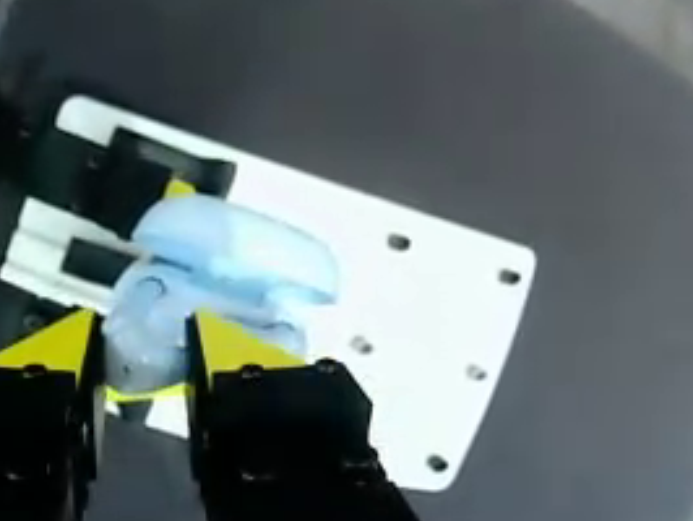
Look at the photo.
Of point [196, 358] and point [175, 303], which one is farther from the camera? point [175, 303]
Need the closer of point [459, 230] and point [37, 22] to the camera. point [37, 22]
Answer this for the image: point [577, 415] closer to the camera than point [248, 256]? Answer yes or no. No
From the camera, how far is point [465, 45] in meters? 0.321
